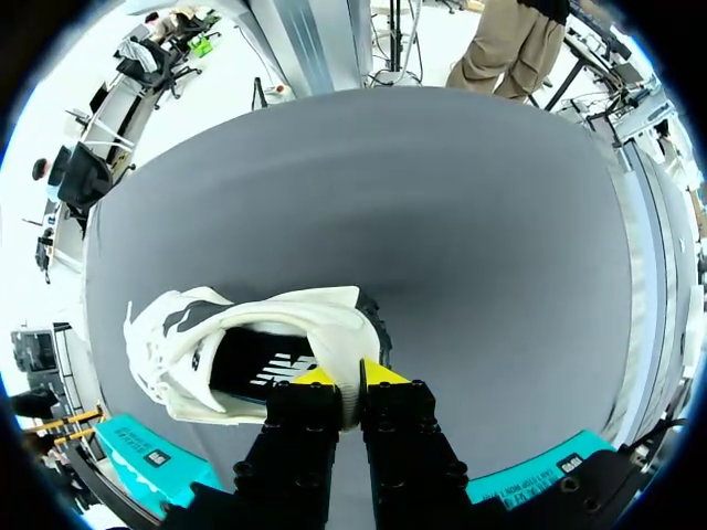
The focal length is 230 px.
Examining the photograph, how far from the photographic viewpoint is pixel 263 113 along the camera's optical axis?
31.8 centimetres

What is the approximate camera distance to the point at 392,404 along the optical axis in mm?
79

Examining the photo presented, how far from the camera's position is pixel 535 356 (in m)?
0.235

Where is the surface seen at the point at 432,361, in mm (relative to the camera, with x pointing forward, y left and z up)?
(254, -97, -109)

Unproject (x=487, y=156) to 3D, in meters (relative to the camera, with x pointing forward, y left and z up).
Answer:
(0.269, -0.199, 0.167)

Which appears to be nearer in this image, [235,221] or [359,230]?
[359,230]

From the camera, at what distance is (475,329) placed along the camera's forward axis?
251mm

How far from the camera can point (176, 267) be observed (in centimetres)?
31.1

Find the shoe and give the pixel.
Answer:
[182, 332]

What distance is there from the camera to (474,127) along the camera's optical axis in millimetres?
274

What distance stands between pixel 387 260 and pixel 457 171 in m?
0.158

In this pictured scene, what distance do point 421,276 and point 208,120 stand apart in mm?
1913

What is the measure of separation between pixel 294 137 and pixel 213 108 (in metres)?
1.750

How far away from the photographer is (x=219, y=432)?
27.7 centimetres

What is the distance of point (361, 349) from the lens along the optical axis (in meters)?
0.117

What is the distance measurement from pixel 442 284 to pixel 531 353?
0.175m

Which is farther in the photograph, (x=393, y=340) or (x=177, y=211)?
(x=177, y=211)

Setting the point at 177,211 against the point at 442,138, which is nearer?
the point at 442,138
